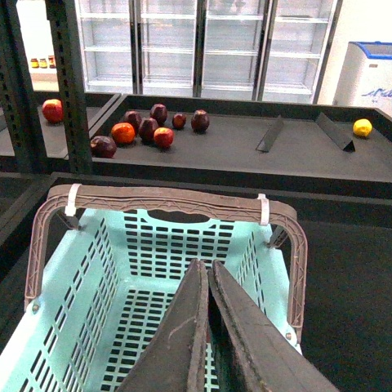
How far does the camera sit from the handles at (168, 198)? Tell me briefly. The handles at (168, 198) has a depth from the camera of 33.3 cm.
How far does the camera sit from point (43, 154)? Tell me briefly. Point (43, 154) has a depth from the camera of 89.8 cm.
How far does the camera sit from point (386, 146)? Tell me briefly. Point (386, 146) has a depth from the camera of 131.9 cm.
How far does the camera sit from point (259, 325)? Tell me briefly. Point (259, 325) has a depth from the camera of 7.0 cm.
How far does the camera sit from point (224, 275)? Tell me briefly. Point (224, 275) has a depth from the camera of 8.8 cm.
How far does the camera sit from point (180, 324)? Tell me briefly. Point (180, 324) has a depth from the camera of 6.9 cm.
